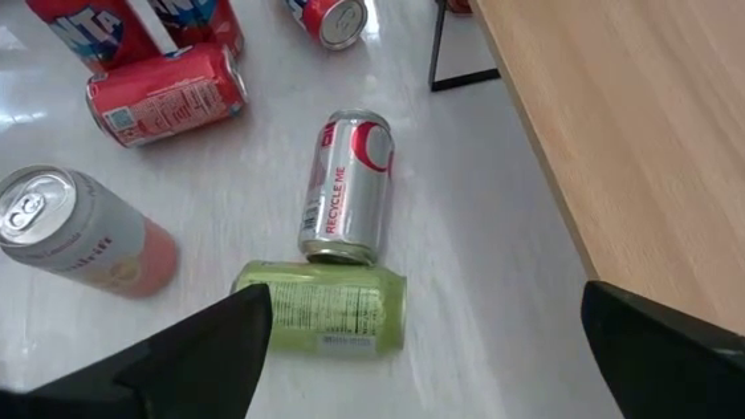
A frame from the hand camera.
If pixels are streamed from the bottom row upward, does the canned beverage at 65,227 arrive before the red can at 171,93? Yes
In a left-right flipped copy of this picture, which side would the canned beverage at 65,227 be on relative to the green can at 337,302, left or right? Right
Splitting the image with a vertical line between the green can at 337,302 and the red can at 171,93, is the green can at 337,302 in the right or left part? Right
